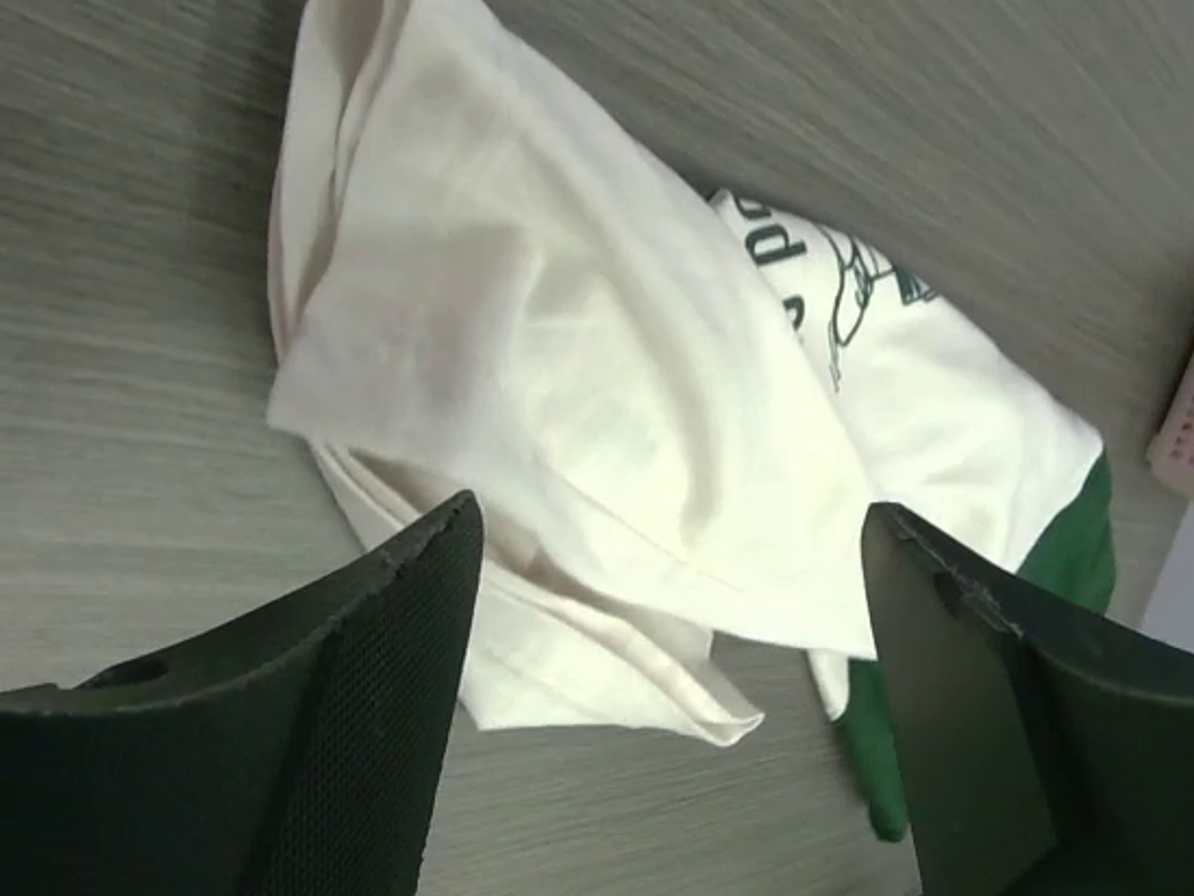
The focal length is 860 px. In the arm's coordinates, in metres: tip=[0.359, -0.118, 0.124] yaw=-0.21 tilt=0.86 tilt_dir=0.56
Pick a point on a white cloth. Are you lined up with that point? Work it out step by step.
White cloth: at (518, 318)
Spot straight below the gripper: (482, 411)
Error right in the picture ≈ 0.013 m
Error up in the picture ≈ 0.019 m
Picture right, in the arm's axes = (cos(yaw), sin(yaw)) = (cos(-0.21), sin(-0.21)) = (0.978, -0.208)
Picture up, in the arm's axes = (-sin(yaw), cos(yaw)) = (0.208, 0.978)
Move = error right × picture right + error up × picture up = 0.013 × (0.978, -0.208) + 0.019 × (0.208, 0.978) = (0.017, 0.016) m
Target = tip + move = (0.359, -0.118) + (0.017, 0.016) = (0.376, -0.102) m
Distance to move = √(0.017² + 0.016²) = 0.023 m
Lined up (within 0.02 m)? 0.023 ≥ 0.02, so no
